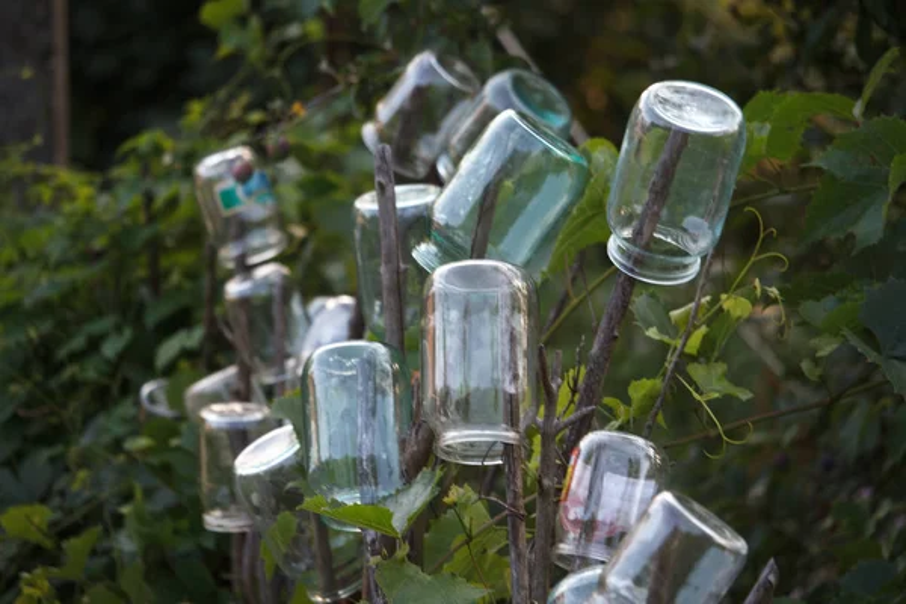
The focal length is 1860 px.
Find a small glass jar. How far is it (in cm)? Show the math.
Position in the image: (689, 183)
Edge pixels: (647, 281), (699, 85)
Apparent span = √((699 - 647)² + (281 - 85)²) = 203 px
True span ≈ 14.1 cm
Distance from the camera = focal length × true span / apparent span = 1860 × 14.1 / 203 = 129.2 cm
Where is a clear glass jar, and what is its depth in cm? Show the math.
Position in the image: (477, 358)
Edge pixels: (471, 464), (483, 260)
Apparent span = √((483 - 471)² + (464 - 260)²) = 204 px
True span ≈ 13.7 cm
Distance from the camera = focal length × true span / apparent span = 1860 × 13.7 / 204 = 124.9 cm
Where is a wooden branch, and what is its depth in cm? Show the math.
Position in the image: (625, 290)
Edge pixels: (565, 453), (677, 130)
Apparent span = √((677 - 565)² + (453 - 130)²) = 342 px
True span ≈ 23.7 cm
Distance from the camera = focal length × true span / apparent span = 1860 × 23.7 / 342 = 128.9 cm
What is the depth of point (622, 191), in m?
1.306
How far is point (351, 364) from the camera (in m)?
1.329
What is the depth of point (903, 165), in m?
1.381
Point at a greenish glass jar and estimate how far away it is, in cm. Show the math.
Position in the image: (506, 198)
Edge pixels: (429, 272), (565, 141)
Apparent span = √((565 - 429)² + (272 - 141)²) = 189 px
True span ≈ 13.9 cm
Distance from the camera = focal length × true span / apparent span = 1860 × 13.9 / 189 = 136.8 cm
